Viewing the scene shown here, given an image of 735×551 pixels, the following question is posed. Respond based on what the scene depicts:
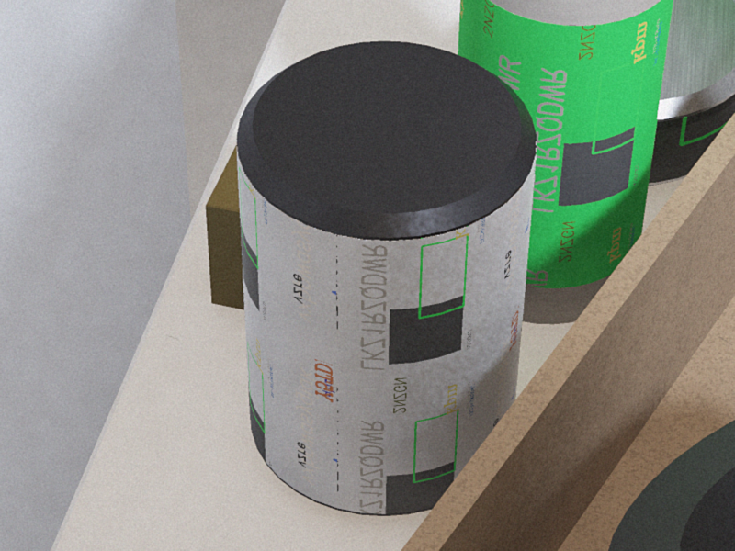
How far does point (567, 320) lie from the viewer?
0.61 m

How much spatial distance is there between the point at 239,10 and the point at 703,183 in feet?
4.18

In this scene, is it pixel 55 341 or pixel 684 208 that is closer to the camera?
pixel 684 208

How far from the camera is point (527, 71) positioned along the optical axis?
0.55 meters

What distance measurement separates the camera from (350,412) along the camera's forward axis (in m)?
0.53

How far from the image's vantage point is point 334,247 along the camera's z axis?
0.49 meters

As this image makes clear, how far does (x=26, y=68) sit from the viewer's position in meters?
1.08

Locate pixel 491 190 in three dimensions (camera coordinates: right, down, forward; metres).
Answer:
(0.029, -0.020, 0.492)

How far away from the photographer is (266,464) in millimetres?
567

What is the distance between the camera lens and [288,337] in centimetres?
52.0

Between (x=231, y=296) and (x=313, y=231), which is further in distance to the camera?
(x=231, y=296)

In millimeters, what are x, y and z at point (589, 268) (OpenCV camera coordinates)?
(64, -2, 599)

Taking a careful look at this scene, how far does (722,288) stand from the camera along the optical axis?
1.971 feet

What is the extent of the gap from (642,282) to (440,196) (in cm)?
6.5

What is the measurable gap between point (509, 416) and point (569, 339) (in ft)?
0.10

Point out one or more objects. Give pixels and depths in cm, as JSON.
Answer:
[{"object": "can", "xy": [382, 269], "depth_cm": 49.1}]
